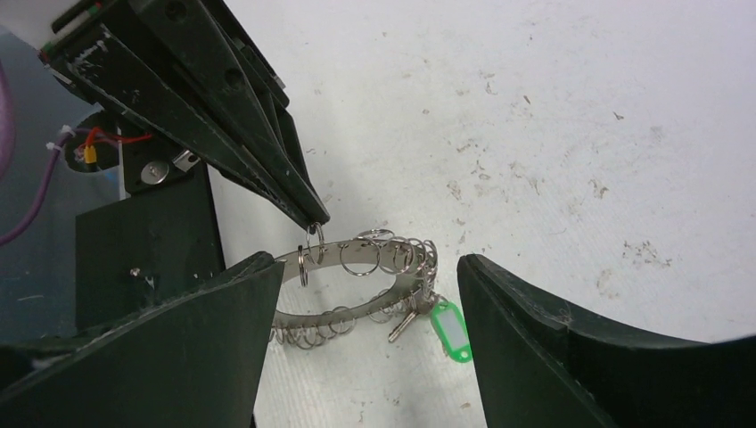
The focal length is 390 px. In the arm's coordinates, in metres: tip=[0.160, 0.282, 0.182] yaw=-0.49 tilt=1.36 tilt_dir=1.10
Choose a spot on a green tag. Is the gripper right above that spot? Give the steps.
Green tag: pixel (447, 320)
Where the gripper would land: (391, 343)
Offset right in the picture ≈ 0.047 m
Offset up in the picture ≈ 0.017 m
Picture right, in the arm's axes = (cos(yaw), sin(yaw)) = (cos(-0.49), sin(-0.49)) = (0.882, -0.471)
Picture up, in the arm's axes = (-sin(yaw), cos(yaw)) = (0.471, 0.882)
Move = offset right × picture right + offset up × picture up = 0.047 × (0.882, -0.471) + 0.017 × (0.471, 0.882) = (0.049, -0.007) m
New position = tip + move = (0.160, 0.282) + (0.049, -0.007) = (0.209, 0.275) m
Length of the move = √(0.049² + (-0.007)²) = 0.049 m
Lined up (within 0.02 m)? 0.049 ≥ 0.02, so no
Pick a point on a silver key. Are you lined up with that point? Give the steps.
Silver key: pixel (423, 305)
Where the gripper would land: (391, 343)
Offset right in the picture ≈ 0.028 m
Offset up in the picture ≈ 0.028 m
Picture right, in the arm's axes = (cos(yaw), sin(yaw)) = (cos(-0.49), sin(-0.49)) = (0.882, -0.471)
Picture up, in the arm's axes = (-sin(yaw), cos(yaw)) = (0.471, 0.882)
Move = offset right × picture right + offset up × picture up = 0.028 × (0.882, -0.471) + 0.028 × (0.471, 0.882) = (0.038, 0.012) m
New position = tip + move = (0.160, 0.282) + (0.038, 0.012) = (0.198, 0.294) m
Length of the move = √(0.038² + 0.012²) = 0.040 m
Lined up (within 0.02 m)? 0.040 ≥ 0.02, so no
